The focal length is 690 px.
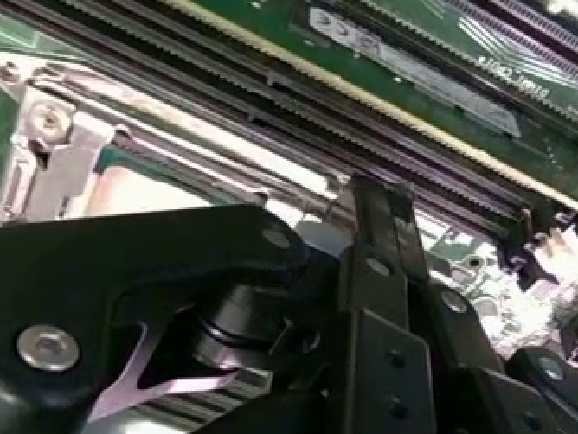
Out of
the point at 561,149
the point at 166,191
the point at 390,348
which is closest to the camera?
the point at 390,348

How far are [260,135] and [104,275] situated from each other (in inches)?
3.27

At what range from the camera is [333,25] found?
13.0 cm

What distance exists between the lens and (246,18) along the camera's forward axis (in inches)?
4.64

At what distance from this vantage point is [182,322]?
0.357ft

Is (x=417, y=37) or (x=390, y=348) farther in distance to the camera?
(x=417, y=37)

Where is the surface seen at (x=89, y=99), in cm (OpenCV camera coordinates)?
(-4.6, -2.7, 16.0)

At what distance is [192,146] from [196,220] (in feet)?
0.203

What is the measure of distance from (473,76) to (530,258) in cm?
4.8

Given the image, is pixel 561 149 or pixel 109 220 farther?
pixel 561 149

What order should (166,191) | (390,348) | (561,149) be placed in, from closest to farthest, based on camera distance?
(390,348) < (561,149) < (166,191)

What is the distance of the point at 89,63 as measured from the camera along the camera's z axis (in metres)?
0.158

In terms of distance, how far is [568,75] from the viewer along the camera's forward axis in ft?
0.487

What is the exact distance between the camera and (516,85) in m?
0.152

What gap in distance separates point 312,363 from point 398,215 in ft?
0.183

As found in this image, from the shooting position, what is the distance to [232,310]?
108mm

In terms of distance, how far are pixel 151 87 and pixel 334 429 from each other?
0.343ft

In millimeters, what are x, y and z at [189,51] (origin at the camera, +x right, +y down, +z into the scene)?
(-21, -35, 149)

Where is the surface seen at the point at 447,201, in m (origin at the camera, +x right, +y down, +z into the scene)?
(0.039, -0.004, 0.167)

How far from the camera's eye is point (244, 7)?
120 mm

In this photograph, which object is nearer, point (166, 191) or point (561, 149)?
point (561, 149)

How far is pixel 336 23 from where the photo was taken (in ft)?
0.430

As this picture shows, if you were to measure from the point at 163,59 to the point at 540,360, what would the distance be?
99 millimetres
